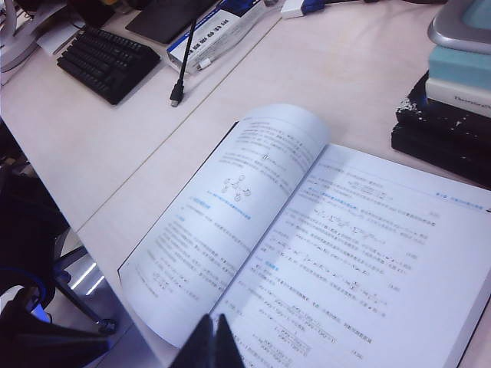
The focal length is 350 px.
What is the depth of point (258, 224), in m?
0.342
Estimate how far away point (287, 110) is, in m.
0.377
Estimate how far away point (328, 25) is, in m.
0.543
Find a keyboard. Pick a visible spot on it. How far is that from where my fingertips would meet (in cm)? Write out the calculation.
Where the fingertips would meet: pixel (217, 318), depth ≈ 9.6 cm
Keyboard: pixel (107, 61), depth ≈ 74.9 cm
Ahead = object depth - fingertip depth = 74.9 - 9.6 = 65.3 cm
Right of the fingertips ≈ -29.5 cm
Down from the fingertips ≈ -29.6 cm
Distance = √(ahead² + right² + down²) = √(65.3² + (-29.5)² + (-29.6)²) = 77.5 cm
